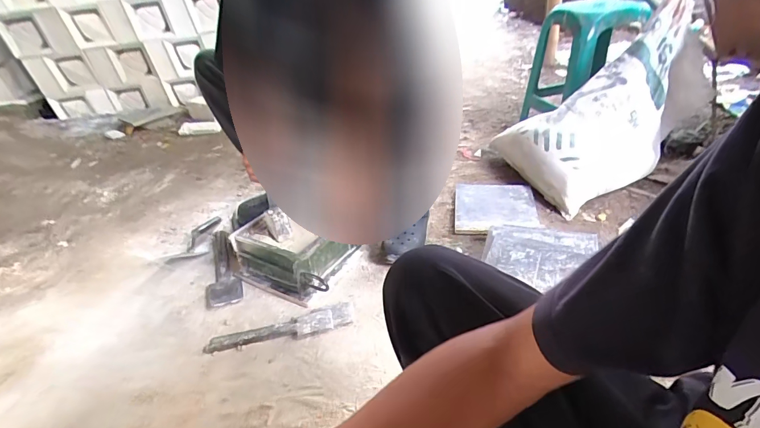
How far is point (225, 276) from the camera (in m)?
1.063
